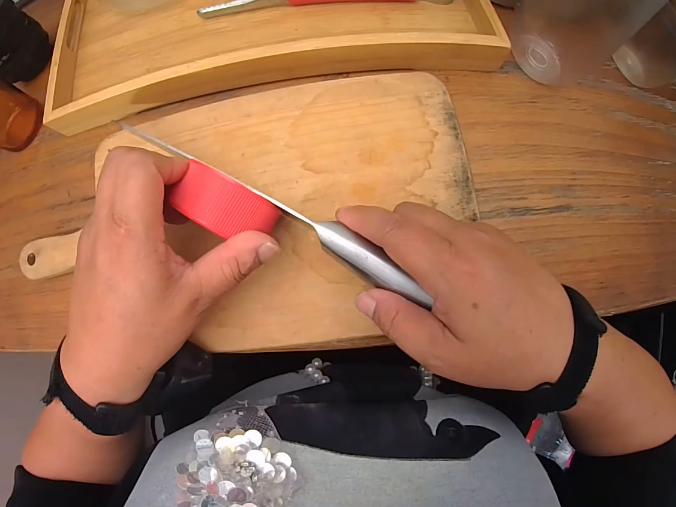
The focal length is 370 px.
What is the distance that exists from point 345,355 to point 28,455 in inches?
11.83

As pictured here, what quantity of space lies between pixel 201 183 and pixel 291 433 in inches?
5.67

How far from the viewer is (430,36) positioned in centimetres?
22.5

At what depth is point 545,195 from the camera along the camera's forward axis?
258mm

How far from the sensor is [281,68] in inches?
9.67

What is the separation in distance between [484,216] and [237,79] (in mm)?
205

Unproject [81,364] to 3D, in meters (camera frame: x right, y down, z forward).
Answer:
(-0.131, 0.058, 0.151)

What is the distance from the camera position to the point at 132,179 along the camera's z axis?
0.473 ft

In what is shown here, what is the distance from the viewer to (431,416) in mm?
197

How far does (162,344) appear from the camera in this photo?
0.532 feet

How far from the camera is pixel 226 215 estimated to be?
18.4cm

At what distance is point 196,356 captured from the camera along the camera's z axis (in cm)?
21.2

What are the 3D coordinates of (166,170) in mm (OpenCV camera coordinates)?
(-82, -42, 164)

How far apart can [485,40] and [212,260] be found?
24.6cm

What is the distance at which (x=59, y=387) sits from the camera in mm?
156

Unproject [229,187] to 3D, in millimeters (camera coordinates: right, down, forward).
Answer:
(-55, -35, 185)

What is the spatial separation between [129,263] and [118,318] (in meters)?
0.028

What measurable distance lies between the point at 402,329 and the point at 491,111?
0.193m
